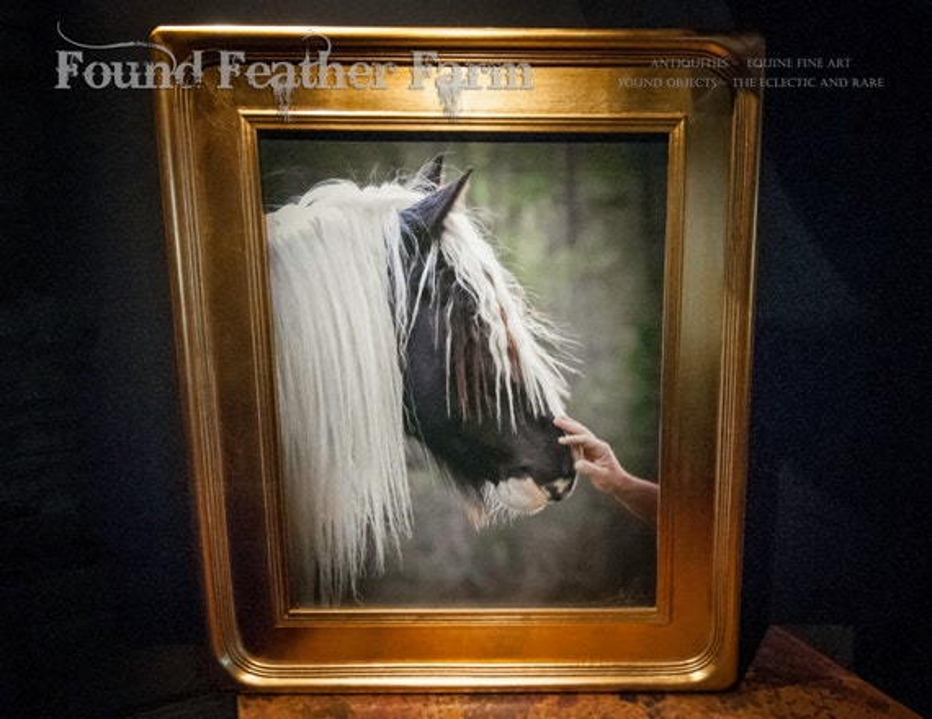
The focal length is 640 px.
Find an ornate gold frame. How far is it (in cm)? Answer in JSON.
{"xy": [246, 379], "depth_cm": 68.2}
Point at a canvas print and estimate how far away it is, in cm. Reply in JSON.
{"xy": [466, 365], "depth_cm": 69.3}
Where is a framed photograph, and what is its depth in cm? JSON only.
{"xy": [465, 350], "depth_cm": 69.2}
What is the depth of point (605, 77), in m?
0.647
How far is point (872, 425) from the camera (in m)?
0.734
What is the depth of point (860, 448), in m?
0.739
